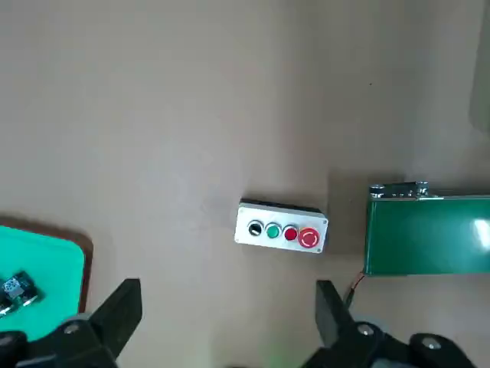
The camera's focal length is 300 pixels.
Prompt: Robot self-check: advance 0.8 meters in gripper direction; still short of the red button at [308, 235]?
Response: nope

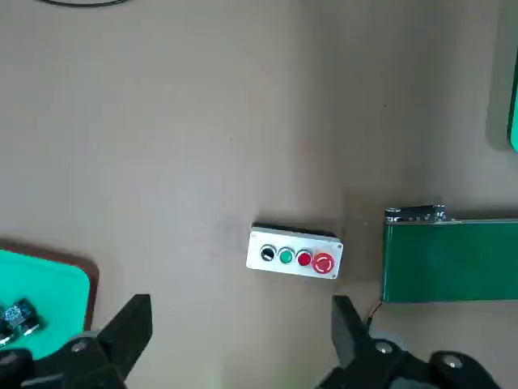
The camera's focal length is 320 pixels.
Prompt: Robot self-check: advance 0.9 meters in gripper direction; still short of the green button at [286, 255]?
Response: nope

